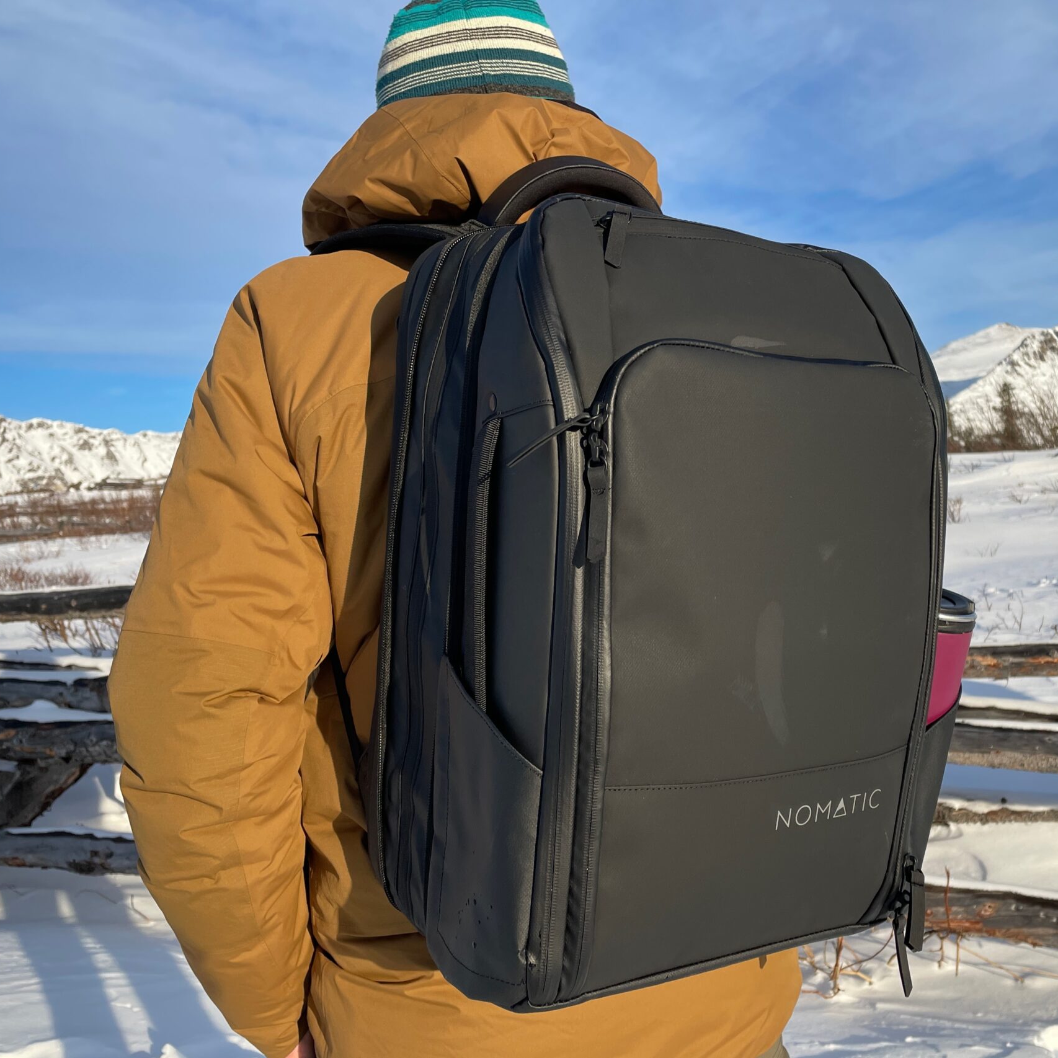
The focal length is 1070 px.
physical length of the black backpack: 497 millimeters
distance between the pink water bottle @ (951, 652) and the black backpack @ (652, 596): 303 millimeters
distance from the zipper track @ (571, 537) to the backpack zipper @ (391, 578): 161 millimeters
